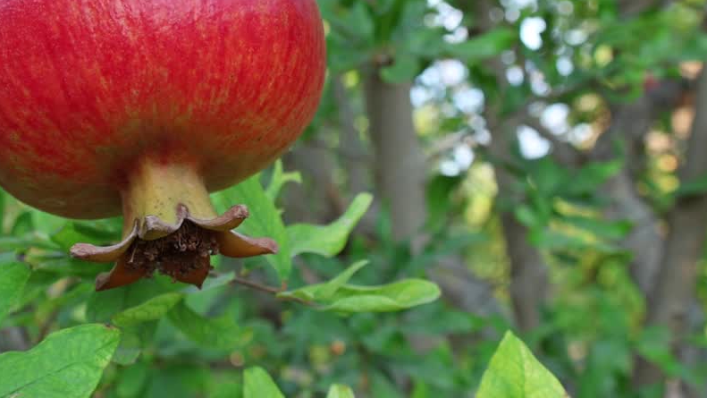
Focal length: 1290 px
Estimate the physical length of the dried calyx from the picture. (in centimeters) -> It's 4.7 centimeters long.
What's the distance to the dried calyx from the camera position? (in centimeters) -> Estimated at 29.3 centimeters.
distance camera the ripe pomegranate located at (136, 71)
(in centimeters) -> Roughly 28.6 centimeters.
